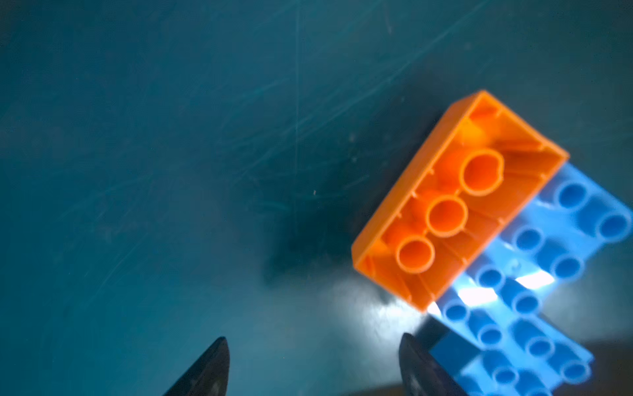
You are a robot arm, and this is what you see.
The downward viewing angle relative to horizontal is 77 degrees.
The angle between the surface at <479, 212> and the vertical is 38 degrees.
